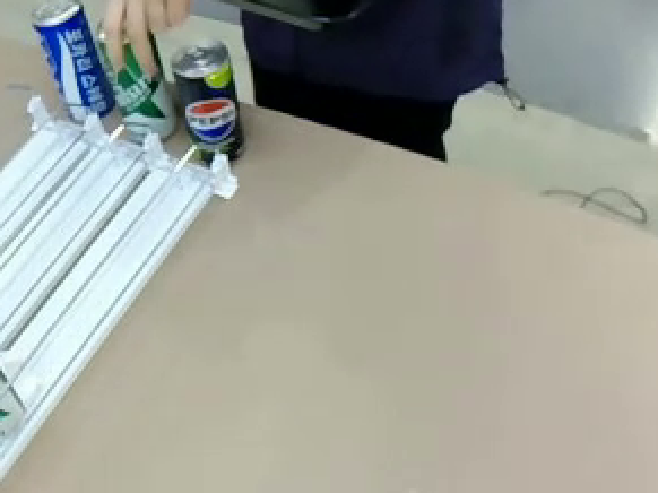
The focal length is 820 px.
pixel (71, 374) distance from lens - 63.1 cm
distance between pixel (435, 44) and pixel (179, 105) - 32.1 cm
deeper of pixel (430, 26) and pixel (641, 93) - pixel (641, 93)
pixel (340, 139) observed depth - 77.5 cm
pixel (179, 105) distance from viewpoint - 78.0 cm
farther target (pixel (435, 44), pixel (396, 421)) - pixel (435, 44)
